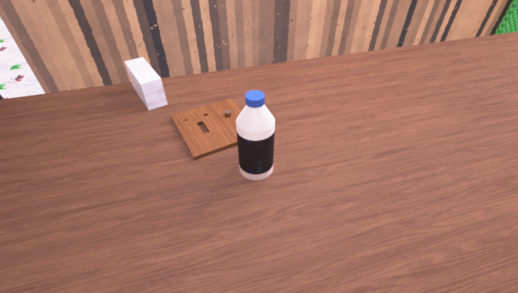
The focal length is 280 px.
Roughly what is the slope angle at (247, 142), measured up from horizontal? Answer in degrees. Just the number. 90
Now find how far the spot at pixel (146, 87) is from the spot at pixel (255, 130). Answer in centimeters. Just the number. 34.3
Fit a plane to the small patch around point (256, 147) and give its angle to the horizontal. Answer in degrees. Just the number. 90
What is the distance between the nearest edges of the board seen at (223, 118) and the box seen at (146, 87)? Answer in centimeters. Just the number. 6.1
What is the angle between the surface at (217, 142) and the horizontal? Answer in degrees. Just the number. 0
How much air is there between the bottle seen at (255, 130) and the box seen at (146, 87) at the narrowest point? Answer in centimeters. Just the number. 27.8
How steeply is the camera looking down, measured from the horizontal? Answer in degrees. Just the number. 42
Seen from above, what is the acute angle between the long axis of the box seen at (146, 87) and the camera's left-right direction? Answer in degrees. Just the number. 56
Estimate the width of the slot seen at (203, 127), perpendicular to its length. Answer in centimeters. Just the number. 1.4
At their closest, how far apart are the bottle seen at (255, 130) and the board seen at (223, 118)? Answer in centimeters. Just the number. 4.4
